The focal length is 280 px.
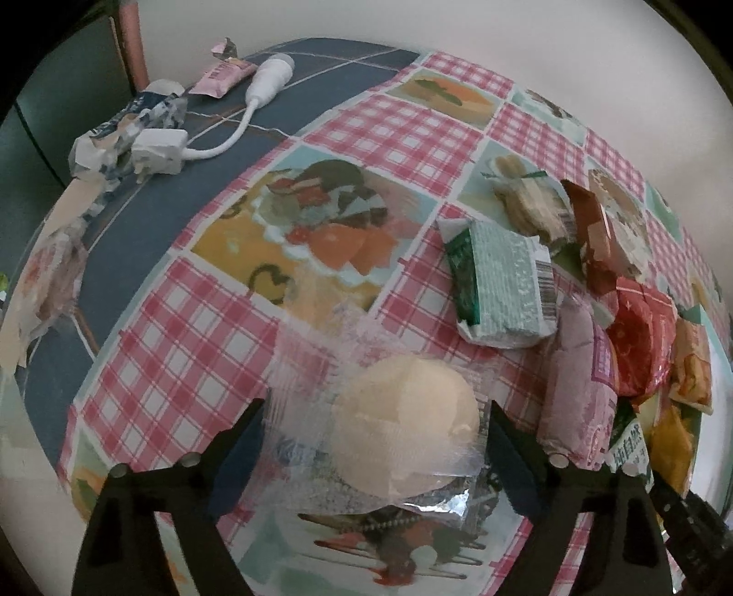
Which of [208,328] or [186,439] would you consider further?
[208,328]

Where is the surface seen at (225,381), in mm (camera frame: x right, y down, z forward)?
(-71, 28, 122)

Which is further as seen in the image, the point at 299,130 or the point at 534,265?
the point at 299,130

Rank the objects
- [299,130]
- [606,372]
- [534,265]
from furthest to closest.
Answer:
[299,130] > [534,265] > [606,372]

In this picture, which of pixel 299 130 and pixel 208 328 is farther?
pixel 299 130

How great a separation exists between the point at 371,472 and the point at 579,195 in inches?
8.85

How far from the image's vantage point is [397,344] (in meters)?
0.13

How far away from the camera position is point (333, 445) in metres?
0.10

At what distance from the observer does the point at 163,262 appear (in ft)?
0.46

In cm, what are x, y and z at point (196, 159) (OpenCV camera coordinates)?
(-14.2, -13.3, 17.0)

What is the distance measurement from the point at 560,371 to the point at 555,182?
0.677 ft

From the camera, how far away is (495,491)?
0.11 meters

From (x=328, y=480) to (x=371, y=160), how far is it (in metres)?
0.20

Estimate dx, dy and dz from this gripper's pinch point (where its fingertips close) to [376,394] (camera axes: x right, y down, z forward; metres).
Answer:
(0.002, -0.007, -0.025)

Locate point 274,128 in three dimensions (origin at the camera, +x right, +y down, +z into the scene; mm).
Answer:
(-85, -169, 193)

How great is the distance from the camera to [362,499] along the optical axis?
0.10 meters

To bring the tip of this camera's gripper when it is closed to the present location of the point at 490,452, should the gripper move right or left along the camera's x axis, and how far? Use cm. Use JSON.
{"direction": "right", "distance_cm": 4.6}

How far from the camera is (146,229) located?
14.8 centimetres

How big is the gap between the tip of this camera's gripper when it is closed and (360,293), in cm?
5.2

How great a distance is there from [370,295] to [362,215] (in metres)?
0.05

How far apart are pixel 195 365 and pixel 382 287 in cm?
10.6

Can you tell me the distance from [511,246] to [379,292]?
75 millimetres

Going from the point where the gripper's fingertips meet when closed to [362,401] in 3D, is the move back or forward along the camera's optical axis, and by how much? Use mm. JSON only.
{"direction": "back", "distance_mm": 24}

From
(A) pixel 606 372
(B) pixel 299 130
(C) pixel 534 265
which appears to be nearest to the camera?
(A) pixel 606 372

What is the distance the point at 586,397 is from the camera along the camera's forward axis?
9.3 cm

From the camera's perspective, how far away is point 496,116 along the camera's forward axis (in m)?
0.24

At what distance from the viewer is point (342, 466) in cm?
10.2
